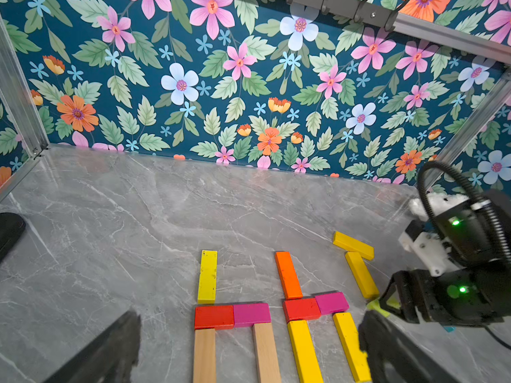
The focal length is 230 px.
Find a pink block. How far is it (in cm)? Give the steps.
Position in the image: (249, 313)
Opposite edges: (234, 316), (269, 313)
Apparent span = √((269 − 234)² + (316 − 313)²) = 35 px
True span ≈ 5.8 cm
Depth = focal length × true span / apparent span = 230 × 5.8 / 35 = 38.1 cm
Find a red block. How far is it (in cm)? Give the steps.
Position in the image: (215, 317)
Opposite edges: (195, 318), (233, 317)
Apparent span = √((233 − 195)² + (318 − 317)²) = 38 px
True span ≈ 5.8 cm
Depth = focal length × true span / apparent span = 230 × 5.8 / 38 = 35.1 cm
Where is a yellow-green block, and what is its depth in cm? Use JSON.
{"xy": [346, 329], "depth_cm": 38.4}
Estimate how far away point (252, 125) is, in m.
0.624
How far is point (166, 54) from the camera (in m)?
0.499
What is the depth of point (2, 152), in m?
0.506
